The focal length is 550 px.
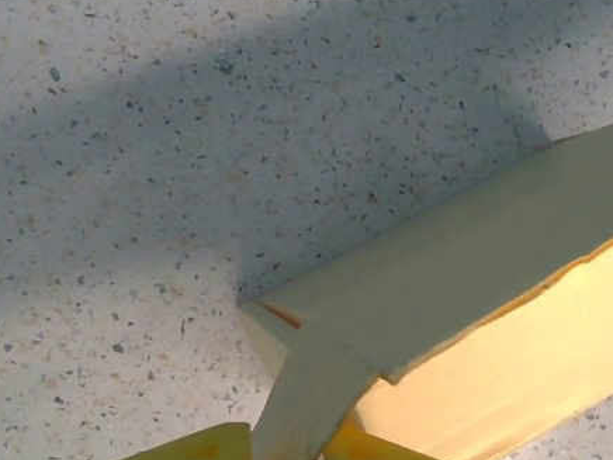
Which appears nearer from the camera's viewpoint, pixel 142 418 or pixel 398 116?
pixel 142 418

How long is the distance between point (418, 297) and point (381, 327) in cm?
1.3

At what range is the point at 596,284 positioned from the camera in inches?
4.39

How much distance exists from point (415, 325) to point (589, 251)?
0.110 feet

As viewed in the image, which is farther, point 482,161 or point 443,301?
point 482,161

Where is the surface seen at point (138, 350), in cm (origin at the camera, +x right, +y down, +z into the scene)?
(-6.3, 4.5, 19.9)

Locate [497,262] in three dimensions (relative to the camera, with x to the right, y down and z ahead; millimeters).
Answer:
(38, 7, 111)

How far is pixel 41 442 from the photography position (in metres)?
0.189

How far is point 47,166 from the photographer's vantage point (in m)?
0.198

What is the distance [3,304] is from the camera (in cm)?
19.0

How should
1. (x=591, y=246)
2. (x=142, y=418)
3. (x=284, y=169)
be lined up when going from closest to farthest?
1. (x=591, y=246)
2. (x=142, y=418)
3. (x=284, y=169)

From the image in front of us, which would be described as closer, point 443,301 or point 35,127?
point 443,301

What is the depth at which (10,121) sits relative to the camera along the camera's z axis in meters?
0.196

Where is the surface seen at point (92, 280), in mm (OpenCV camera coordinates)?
(-79, 19, 198)

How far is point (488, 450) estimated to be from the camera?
0.372 ft

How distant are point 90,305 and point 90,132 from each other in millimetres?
65

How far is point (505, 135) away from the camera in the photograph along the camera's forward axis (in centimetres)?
24.0

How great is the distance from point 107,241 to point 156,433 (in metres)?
0.074

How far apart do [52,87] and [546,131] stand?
204 mm

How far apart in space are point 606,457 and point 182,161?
0.218 meters

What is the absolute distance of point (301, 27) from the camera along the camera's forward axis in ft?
0.736

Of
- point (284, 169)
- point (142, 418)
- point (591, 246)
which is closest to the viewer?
point (591, 246)

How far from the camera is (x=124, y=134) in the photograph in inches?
8.08
